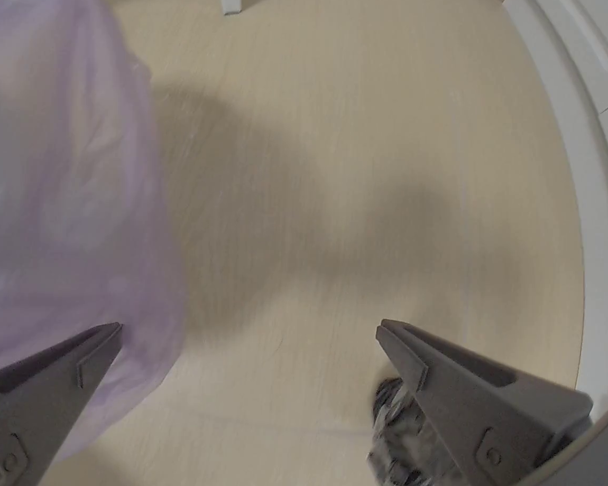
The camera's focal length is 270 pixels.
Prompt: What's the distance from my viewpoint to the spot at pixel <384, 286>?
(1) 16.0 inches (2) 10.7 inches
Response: 2

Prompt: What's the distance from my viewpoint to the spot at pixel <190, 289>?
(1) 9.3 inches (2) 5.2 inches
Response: 1

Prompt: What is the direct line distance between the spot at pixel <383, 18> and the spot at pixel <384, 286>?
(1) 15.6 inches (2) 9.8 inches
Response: 1

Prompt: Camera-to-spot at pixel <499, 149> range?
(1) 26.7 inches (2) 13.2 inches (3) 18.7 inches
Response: 2

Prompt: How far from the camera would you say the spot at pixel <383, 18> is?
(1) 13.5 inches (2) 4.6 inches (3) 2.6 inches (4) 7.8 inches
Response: 1

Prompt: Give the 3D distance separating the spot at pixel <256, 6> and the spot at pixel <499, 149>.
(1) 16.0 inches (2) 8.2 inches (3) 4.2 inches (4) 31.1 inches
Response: 1

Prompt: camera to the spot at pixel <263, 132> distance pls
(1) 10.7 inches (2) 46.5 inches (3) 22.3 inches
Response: 1

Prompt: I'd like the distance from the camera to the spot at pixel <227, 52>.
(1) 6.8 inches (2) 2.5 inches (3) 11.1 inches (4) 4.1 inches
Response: 3

